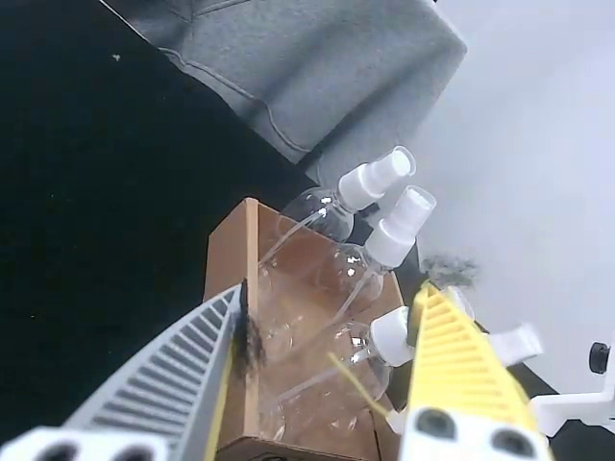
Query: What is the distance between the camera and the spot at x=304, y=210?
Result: about 29.6 cm
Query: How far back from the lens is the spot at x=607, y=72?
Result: about 76.1 cm
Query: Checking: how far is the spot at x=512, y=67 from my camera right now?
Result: about 92.5 cm
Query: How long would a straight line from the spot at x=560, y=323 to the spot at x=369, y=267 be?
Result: about 69.3 cm
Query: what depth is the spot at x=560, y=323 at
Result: about 77.9 cm
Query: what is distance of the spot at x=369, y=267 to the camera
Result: about 25.3 cm
